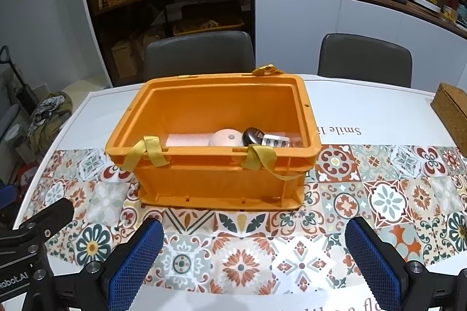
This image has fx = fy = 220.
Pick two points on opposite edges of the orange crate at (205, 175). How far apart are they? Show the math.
True span ~ 23.2 cm
Edges: (213, 74), (213, 208)
Span in the image = 208 - 74 = 134 px
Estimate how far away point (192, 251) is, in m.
0.320
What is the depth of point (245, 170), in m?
0.279
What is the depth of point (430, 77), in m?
1.075
